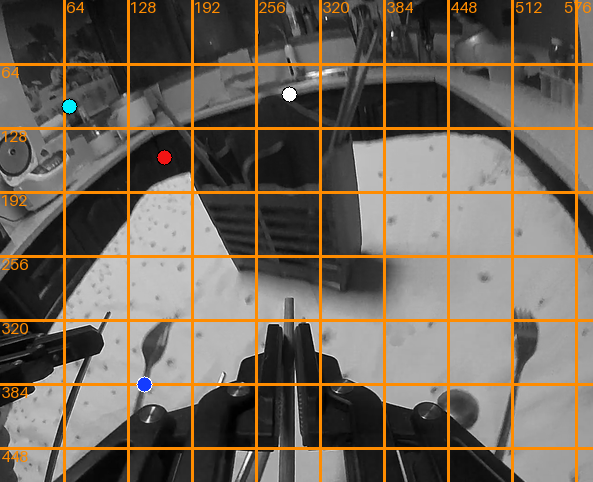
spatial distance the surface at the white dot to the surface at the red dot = 0.78 meters
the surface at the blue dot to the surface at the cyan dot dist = 2.07 meters
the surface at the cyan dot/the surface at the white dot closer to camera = the surface at the white dot
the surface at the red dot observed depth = 1.42 meters
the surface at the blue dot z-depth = 0.23 meters
